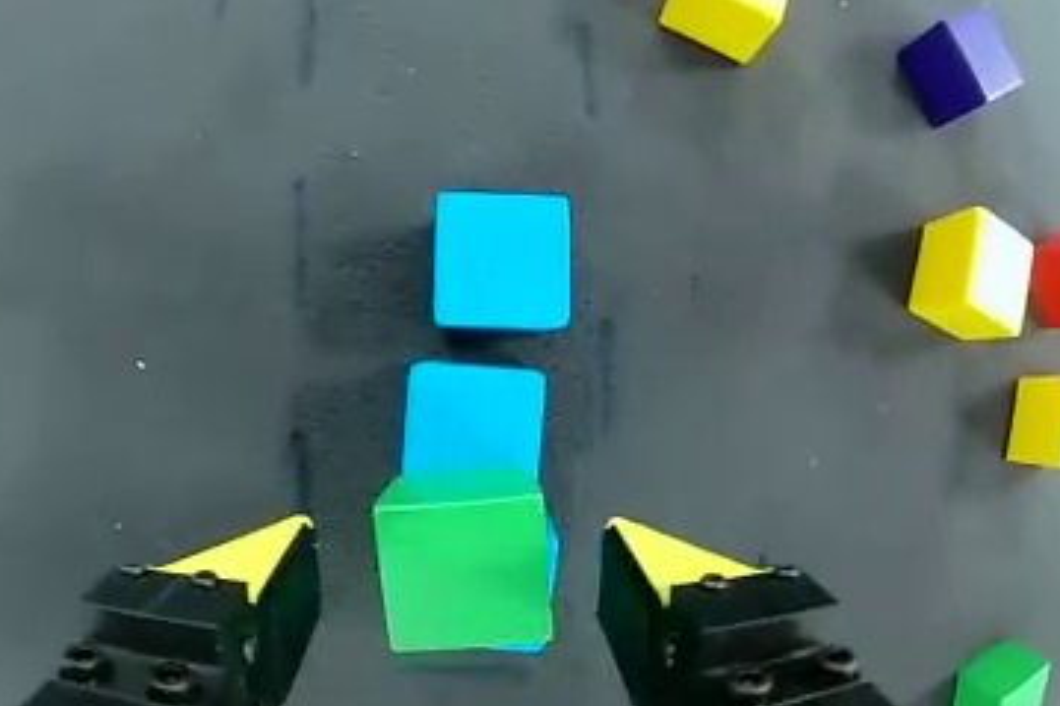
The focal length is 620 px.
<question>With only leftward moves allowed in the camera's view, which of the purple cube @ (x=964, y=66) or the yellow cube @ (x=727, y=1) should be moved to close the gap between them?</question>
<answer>the purple cube</answer>
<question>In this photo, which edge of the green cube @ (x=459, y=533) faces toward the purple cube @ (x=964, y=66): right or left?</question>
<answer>right</answer>
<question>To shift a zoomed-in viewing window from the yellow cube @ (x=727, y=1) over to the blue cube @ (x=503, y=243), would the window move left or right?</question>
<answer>left</answer>
